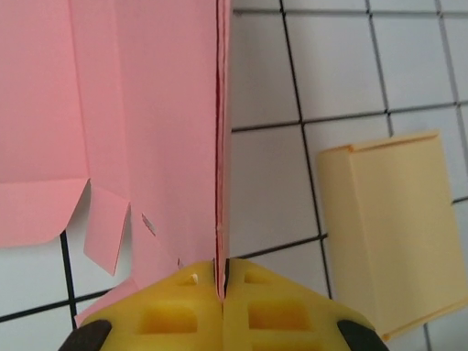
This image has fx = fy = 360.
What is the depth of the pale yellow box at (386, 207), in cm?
28.1
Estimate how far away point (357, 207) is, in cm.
27.7
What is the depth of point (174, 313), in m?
0.070
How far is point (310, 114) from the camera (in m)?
0.319
